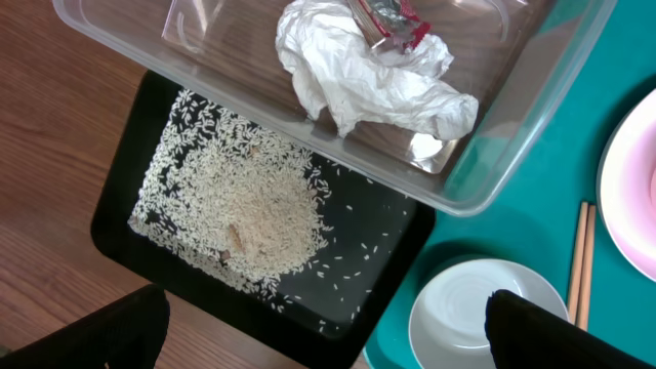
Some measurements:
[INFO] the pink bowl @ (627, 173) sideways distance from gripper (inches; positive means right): +9.3
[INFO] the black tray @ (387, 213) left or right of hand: right
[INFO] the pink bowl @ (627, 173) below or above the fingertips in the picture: above
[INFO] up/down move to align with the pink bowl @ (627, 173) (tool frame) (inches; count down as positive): +1.4
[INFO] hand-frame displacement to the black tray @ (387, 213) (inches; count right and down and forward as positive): +2.1, +3.4, +7.6
